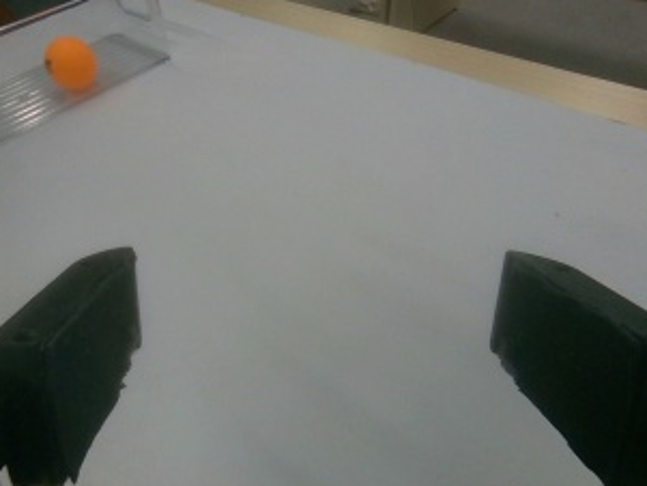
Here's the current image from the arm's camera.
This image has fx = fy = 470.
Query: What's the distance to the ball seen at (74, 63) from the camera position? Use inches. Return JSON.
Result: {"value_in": 13.7}
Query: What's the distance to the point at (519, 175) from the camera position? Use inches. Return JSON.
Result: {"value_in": 11.9}
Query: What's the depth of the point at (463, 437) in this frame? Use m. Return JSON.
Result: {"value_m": 0.191}
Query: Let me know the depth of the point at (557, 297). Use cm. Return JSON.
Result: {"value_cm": 8.4}
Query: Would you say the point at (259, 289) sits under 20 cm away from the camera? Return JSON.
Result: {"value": false}
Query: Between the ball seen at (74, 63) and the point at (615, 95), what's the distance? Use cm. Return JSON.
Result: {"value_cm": 43.1}
